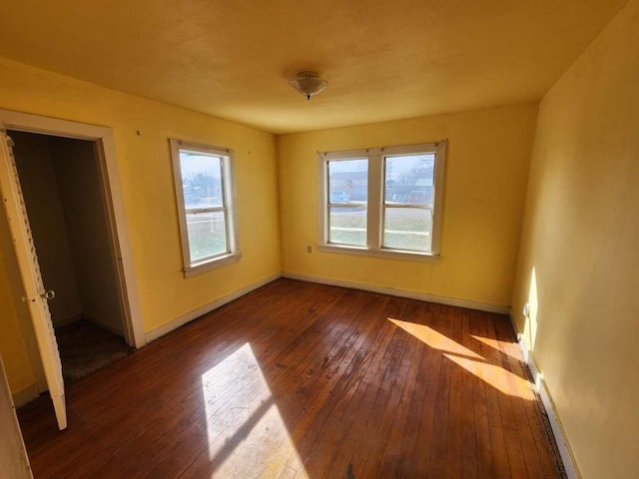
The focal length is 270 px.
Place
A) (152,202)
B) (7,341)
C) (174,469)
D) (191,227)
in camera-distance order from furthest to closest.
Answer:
(191,227), (152,202), (7,341), (174,469)

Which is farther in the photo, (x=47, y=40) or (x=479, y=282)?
(x=479, y=282)

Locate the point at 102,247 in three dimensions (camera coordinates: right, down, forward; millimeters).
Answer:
(-2273, 89, 2877)

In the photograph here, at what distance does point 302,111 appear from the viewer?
10.1 ft

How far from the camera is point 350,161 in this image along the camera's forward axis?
13.2ft

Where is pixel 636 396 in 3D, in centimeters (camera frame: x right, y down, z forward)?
(120, 60, 104)

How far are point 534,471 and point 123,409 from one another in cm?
266

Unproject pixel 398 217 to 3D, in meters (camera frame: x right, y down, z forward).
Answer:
(1.11, -0.31, 3.83)

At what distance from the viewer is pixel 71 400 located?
2.08 meters

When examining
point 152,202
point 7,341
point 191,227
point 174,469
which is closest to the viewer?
point 174,469

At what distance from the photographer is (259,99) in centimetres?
265

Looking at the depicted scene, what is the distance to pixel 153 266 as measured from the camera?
2.84 meters

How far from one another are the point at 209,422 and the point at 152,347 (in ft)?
4.27

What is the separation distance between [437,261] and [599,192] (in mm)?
2227

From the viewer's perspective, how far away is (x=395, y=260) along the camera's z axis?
3.91 metres

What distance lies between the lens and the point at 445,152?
132 inches

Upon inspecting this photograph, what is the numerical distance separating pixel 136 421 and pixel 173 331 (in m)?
1.25

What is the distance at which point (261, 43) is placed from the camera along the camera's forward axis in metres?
1.65

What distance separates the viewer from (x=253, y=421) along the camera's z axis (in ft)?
6.18

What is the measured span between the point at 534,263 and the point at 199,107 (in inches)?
143

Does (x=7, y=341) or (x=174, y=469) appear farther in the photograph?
(x=7, y=341)

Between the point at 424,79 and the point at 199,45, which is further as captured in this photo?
the point at 424,79

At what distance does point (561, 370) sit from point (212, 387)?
8.13ft
